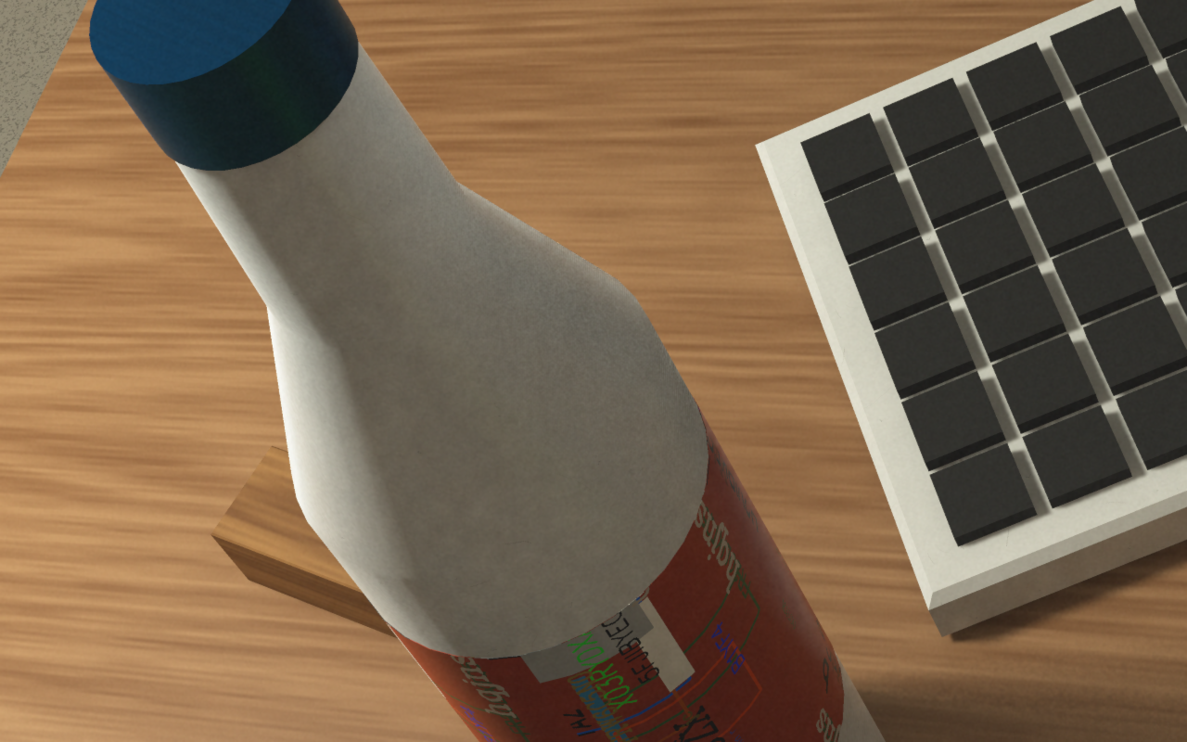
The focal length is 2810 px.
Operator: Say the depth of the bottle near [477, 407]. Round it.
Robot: 0.39 m
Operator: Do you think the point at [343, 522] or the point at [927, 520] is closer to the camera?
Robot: the point at [343, 522]
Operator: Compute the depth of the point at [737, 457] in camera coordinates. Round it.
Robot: 0.58 m
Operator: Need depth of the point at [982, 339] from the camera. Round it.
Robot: 0.55 m
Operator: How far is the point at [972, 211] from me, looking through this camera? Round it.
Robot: 0.58 m
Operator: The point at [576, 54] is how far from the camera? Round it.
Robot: 0.67 m
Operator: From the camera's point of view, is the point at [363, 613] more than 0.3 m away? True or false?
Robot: true
